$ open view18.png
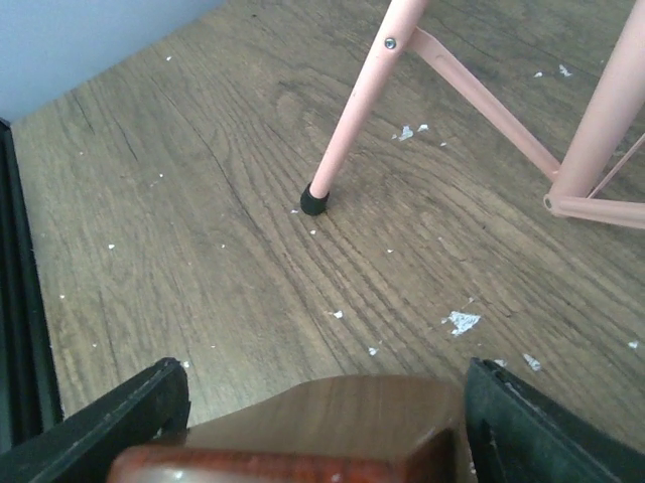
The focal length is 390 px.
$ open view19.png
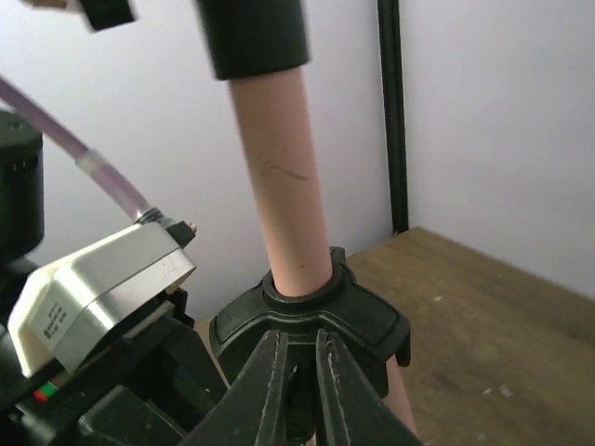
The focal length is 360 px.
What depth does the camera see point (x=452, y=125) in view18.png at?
0.32 m

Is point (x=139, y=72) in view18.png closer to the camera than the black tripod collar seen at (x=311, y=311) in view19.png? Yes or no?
no

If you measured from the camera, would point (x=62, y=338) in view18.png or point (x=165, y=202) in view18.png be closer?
point (x=62, y=338) in view18.png

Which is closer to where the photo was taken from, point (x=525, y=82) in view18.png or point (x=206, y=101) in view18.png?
point (x=525, y=82) in view18.png

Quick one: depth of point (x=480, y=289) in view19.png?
0.59 m

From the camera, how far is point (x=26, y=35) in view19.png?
0.48 m

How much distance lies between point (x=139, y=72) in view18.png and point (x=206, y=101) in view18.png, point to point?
0.13 m

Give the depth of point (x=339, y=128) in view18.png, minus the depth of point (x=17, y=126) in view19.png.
0.06 m

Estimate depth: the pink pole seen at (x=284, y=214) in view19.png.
0.11 m

